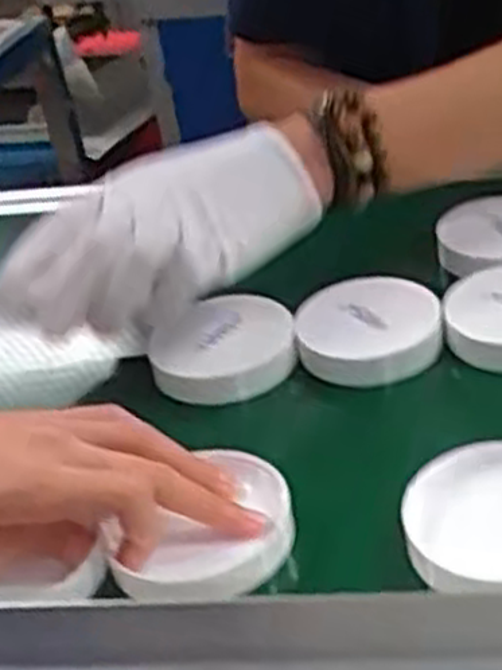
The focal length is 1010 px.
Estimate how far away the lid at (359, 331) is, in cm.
53.8
